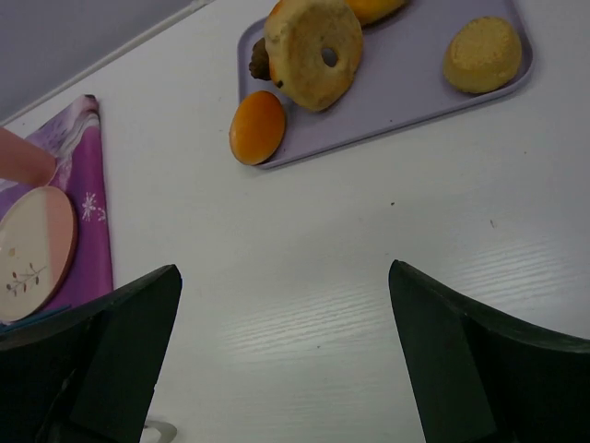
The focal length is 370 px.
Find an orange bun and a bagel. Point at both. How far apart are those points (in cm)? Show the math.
Orange bun: pixel (256, 125), depth ≈ 38.0 cm
Bagel: pixel (312, 52), depth ≈ 35.0 cm
Difference in the image plane ≈ 8.6 cm
Depth difference = 38.0 − 35.0 = 3.0 cm
Distance = √(difference in the image plane² + depth difference²) = √(8.6² + 3.0²) = 9.1 cm
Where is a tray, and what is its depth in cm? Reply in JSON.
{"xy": [396, 81], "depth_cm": 37.4}
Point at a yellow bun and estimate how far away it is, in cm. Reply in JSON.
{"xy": [483, 53], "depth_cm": 30.7}
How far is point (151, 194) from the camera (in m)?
0.483
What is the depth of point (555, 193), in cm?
28.7
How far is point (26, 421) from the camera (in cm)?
6.7
